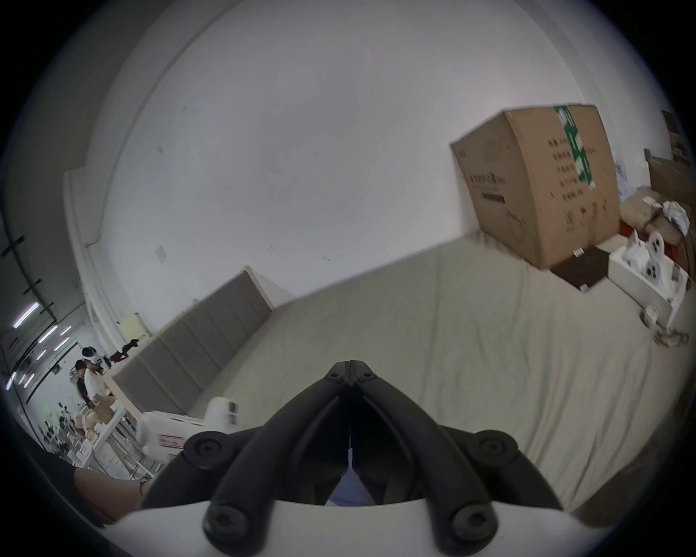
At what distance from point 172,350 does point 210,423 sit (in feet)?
2.928

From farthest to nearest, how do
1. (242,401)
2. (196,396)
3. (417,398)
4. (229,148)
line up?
(229,148), (196,396), (242,401), (417,398)

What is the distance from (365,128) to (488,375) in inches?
46.63

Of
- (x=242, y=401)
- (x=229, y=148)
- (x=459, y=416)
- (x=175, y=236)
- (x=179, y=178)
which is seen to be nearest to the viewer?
(x=459, y=416)

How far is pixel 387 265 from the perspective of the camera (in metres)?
1.179

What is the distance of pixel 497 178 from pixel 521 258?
0.310 meters

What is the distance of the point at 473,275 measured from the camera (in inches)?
25.96

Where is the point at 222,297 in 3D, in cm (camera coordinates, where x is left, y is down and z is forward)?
(77.4, 11.3, 111.2)

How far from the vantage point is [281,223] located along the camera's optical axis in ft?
4.081

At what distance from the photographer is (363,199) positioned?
109.4cm

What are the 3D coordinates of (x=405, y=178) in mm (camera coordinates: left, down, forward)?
(-311, -542, 1003)

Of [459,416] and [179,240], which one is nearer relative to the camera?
[459,416]

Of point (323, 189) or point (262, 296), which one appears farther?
point (262, 296)

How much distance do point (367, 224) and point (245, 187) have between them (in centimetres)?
84.6

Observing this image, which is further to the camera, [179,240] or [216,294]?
[179,240]

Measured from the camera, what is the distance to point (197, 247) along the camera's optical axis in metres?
1.462

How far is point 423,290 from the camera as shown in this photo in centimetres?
74.9

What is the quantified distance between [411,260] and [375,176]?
1.640 feet

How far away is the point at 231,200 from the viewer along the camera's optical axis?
1233 mm

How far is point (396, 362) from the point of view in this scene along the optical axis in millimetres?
499

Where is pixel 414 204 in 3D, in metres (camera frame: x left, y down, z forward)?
(-0.367, -0.410, 1.050)

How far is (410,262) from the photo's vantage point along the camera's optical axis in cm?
105.3

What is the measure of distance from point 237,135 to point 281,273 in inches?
40.35
